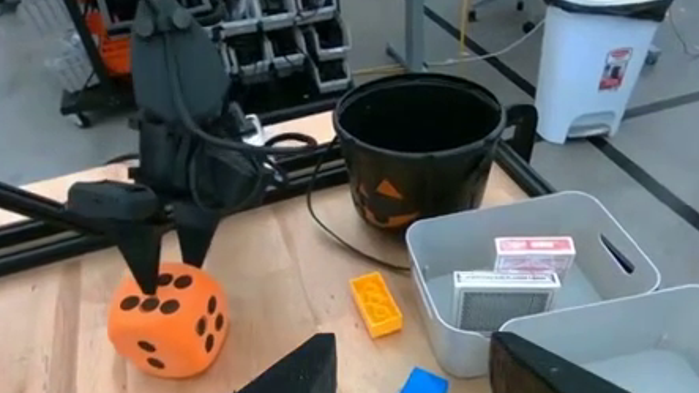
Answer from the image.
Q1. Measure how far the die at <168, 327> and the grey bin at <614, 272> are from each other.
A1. 16.2 inches.

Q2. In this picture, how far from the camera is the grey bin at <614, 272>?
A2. 18.9 inches.

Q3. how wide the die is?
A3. 4.2 inches.

